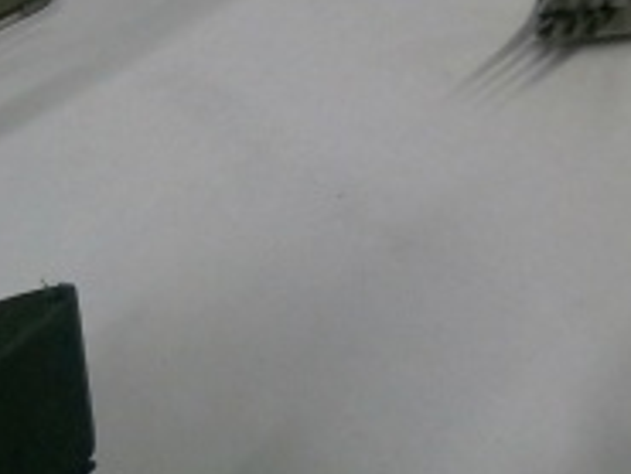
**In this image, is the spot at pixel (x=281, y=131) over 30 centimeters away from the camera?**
no

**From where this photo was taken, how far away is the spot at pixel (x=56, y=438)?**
about 7.7 centimeters

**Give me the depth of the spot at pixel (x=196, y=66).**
about 18.8 centimeters

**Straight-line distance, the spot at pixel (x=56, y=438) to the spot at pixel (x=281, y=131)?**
about 11.0 centimeters

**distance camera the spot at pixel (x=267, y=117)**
about 17.8 centimeters

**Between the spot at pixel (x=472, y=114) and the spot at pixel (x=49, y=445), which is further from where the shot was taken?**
the spot at pixel (x=472, y=114)

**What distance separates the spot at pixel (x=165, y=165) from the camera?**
about 16.7 centimeters

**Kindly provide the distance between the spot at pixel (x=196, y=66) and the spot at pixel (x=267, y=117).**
about 2.5 centimeters

